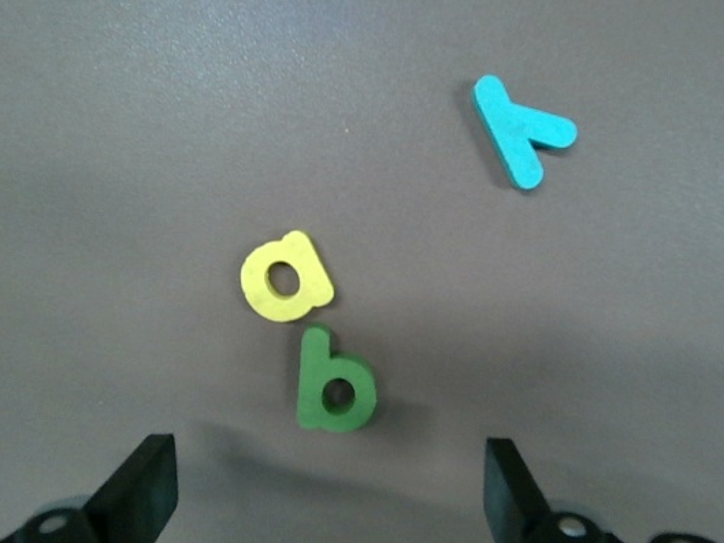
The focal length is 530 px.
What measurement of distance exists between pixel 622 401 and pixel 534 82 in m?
0.10

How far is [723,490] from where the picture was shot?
17.3 cm

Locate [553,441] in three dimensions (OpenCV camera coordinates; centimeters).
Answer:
(6.2, 5.5, 17.2)

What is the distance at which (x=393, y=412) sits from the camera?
0.17 m

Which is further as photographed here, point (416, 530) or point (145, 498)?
point (416, 530)

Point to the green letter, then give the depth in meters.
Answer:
(334, 387), 0.172 meters

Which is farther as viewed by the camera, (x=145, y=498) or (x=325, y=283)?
(x=325, y=283)

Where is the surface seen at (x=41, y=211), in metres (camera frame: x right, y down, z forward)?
(-0.101, -0.019, 0.167)

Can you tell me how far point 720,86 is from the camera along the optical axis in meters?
0.16

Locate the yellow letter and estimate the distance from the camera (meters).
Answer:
(285,276), 0.167 meters

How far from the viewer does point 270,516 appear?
177 mm

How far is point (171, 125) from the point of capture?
162 mm

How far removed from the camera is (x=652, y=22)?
0.509 feet

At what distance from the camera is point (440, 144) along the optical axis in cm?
16.1

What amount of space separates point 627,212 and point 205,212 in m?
0.13

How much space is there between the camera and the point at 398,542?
0.583ft

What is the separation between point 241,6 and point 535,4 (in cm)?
8.9

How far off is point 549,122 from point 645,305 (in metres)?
0.07
